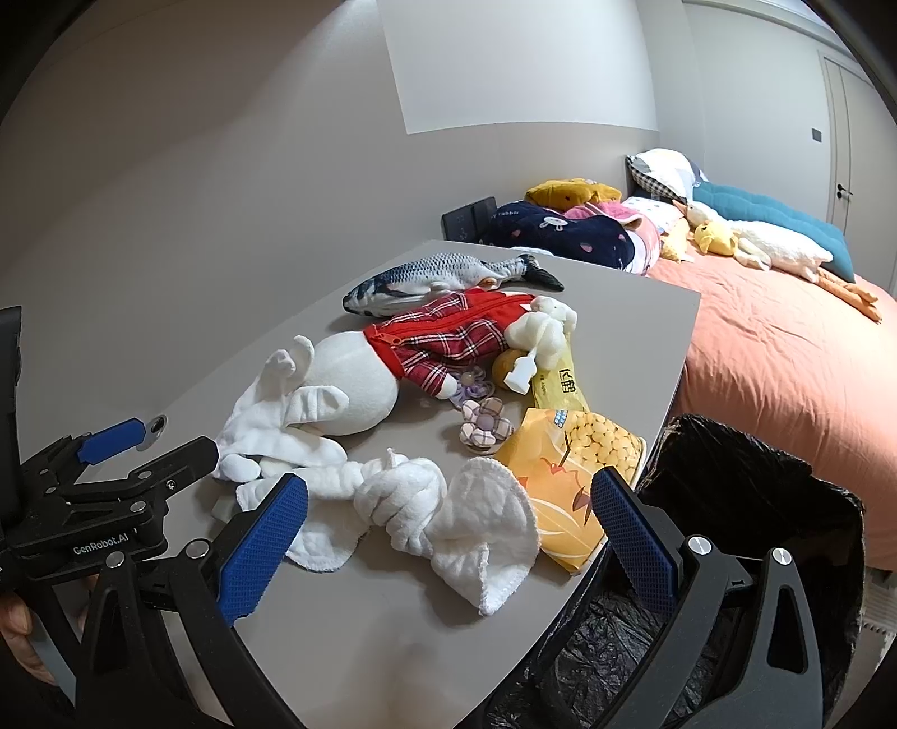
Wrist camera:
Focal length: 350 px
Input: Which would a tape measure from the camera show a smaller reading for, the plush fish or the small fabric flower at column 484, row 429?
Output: the small fabric flower
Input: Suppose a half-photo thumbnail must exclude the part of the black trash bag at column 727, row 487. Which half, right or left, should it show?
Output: left
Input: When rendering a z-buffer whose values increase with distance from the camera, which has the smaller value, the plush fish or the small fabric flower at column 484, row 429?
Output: the small fabric flower
